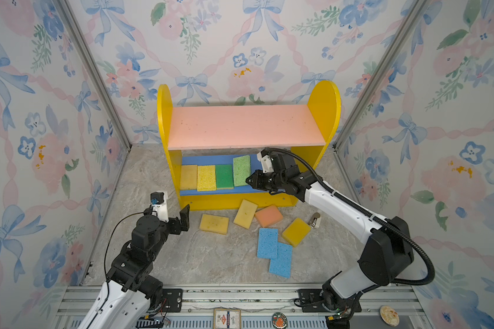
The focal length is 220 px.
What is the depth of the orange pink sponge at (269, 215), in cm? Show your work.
Edge pixels: (259, 220), (279, 210)
Real size: about 9.8 cm
Size in the image = sqrt((279 - 259)^2 + (220 - 210)^2) = 22 px
Distance from the camera = focal length * real size / size in the image = 220 * 9.8 / 22 = 98.0 cm
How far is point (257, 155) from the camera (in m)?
0.805
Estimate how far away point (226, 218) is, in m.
0.943
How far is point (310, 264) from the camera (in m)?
0.837
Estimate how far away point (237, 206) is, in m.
0.970
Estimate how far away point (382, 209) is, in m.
0.931
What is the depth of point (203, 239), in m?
0.897
